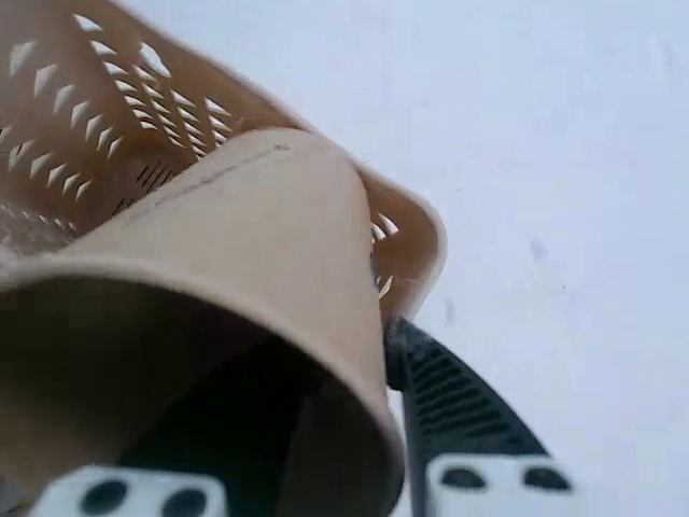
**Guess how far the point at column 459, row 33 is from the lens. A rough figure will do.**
About 318mm.

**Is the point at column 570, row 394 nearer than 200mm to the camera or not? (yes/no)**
No.

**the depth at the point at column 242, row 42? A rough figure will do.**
About 296mm.

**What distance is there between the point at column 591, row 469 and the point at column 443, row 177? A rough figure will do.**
About 207mm.

